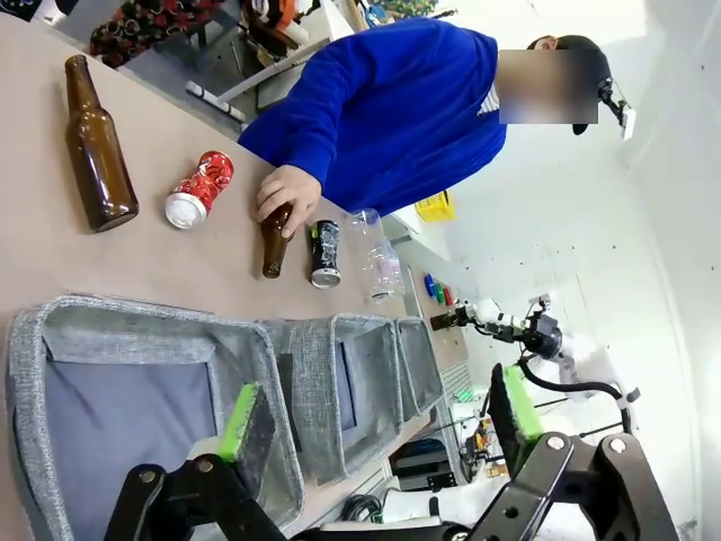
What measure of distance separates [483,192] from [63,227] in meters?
3.427

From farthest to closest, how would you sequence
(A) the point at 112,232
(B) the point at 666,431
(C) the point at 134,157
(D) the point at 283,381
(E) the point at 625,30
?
(B) the point at 666,431 > (E) the point at 625,30 > (D) the point at 283,381 > (C) the point at 134,157 > (A) the point at 112,232

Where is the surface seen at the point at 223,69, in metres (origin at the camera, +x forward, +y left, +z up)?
(2.111, 0.824, 1.227)

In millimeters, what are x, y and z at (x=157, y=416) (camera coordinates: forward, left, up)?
(351, 203, -138)

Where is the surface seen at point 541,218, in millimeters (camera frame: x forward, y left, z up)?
(3174, -1493, 489)

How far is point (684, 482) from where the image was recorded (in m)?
2.407

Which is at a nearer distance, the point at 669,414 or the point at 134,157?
the point at 134,157

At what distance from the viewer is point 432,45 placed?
722 mm

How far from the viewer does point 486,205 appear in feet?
11.073

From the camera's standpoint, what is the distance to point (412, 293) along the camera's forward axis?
6.721ft

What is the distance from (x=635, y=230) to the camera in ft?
9.278

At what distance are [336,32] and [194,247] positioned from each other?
5.293 ft

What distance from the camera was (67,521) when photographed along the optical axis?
16.4 cm

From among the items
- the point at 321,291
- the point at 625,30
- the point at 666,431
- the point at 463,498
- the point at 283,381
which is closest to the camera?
the point at 283,381

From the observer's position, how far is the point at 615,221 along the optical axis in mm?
2908

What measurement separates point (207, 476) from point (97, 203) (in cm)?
32.7

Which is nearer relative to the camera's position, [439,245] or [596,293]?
[439,245]

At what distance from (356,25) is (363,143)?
1.718 m

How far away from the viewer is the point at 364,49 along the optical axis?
71.1 cm

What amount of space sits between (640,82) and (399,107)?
90.68 inches

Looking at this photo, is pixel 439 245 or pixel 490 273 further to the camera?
pixel 490 273

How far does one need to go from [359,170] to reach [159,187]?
53.4 centimetres

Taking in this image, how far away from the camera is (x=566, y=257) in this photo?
120.66 inches
